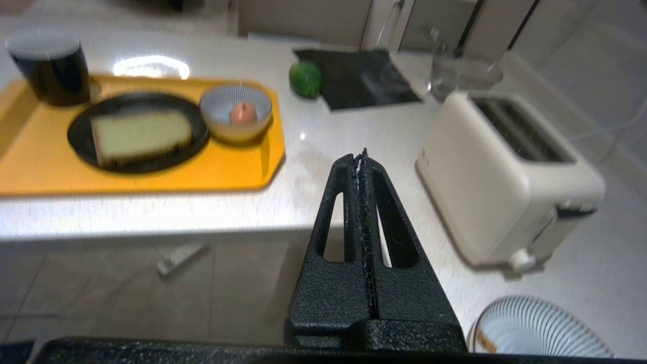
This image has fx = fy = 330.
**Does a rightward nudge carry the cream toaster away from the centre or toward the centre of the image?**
away from the centre

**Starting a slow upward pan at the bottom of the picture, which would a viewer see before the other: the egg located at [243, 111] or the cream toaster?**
the cream toaster

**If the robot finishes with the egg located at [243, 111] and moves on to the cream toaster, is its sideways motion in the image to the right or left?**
right

